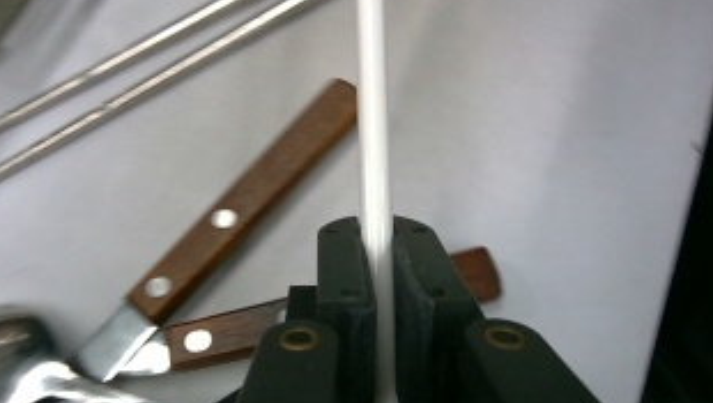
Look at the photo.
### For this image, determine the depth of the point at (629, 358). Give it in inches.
approximately 5.7 inches

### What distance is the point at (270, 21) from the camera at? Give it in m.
approximately 0.186 metres

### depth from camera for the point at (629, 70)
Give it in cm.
approximately 17.9 centimetres

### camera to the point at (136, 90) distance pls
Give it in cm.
approximately 17.4 centimetres

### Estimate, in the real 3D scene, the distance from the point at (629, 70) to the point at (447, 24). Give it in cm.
approximately 6.5 centimetres

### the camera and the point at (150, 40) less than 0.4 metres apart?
yes

